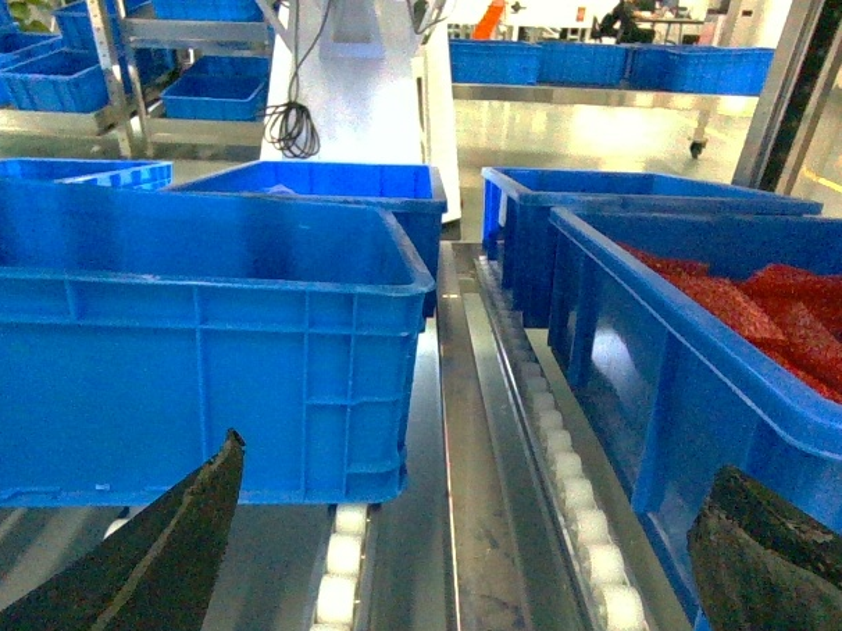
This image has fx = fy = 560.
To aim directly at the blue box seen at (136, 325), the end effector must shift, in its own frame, down.
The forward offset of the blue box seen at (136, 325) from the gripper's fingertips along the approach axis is 0.203 meters.
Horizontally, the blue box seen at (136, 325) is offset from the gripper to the left.
